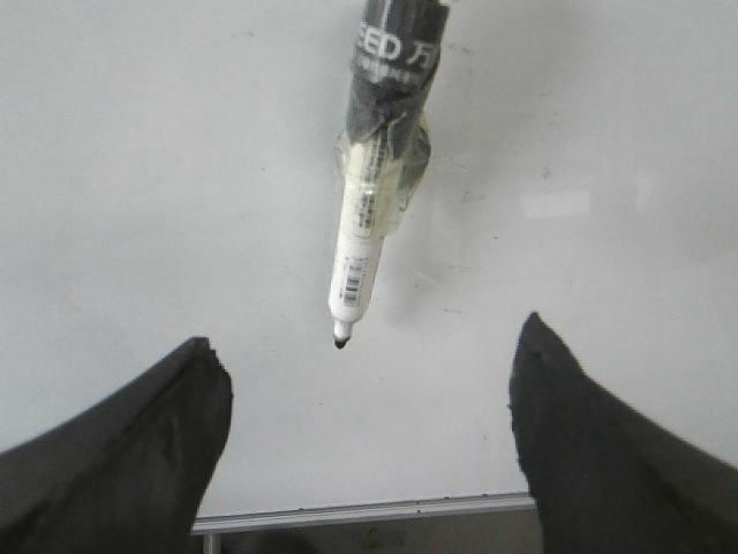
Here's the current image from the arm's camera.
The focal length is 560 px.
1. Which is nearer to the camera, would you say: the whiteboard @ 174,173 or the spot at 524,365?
the spot at 524,365
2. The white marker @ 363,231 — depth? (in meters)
0.17 m
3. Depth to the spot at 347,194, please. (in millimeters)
166 mm
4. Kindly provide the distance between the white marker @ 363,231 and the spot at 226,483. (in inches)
8 in
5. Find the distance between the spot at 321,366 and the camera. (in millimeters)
254 mm
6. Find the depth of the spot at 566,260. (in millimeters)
218 mm
